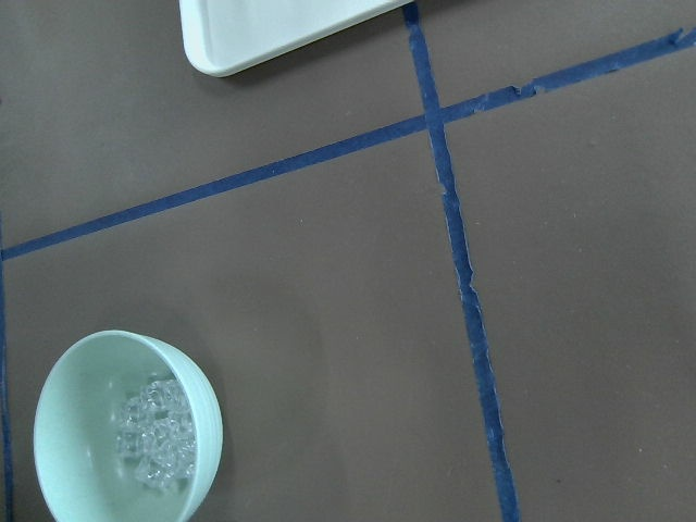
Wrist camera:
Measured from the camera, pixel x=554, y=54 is 0.285 metres away.
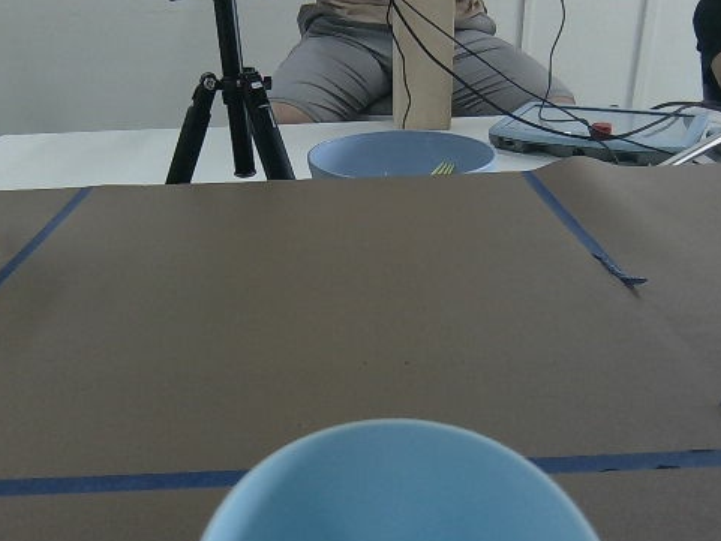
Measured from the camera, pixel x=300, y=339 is 0.383 metres away.
